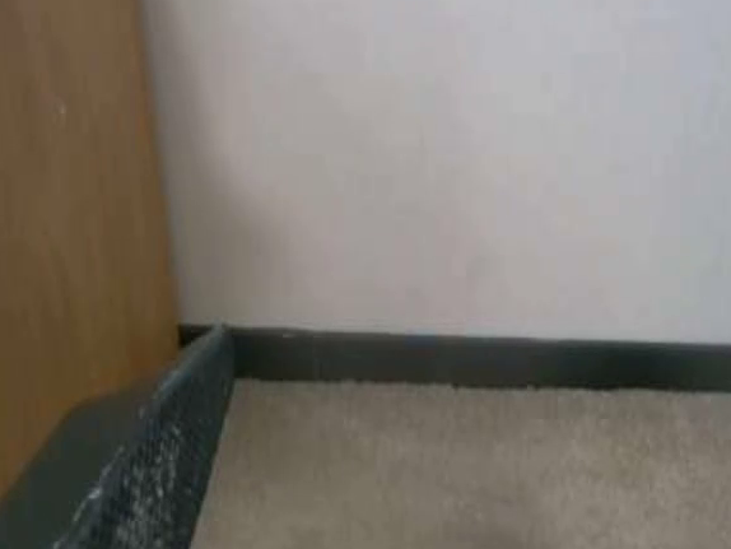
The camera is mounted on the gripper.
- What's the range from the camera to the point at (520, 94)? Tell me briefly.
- 64 centimeters, roughly.
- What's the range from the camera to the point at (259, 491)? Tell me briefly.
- 62 centimeters, roughly.
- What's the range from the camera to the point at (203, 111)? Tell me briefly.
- 67 centimeters, roughly.
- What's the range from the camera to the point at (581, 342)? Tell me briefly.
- 73 centimeters, roughly.
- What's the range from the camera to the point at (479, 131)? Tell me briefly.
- 65 centimeters, roughly.
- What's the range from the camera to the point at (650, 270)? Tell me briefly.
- 70 centimeters, roughly.
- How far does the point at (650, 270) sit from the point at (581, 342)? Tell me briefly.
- It's about 10 centimeters.
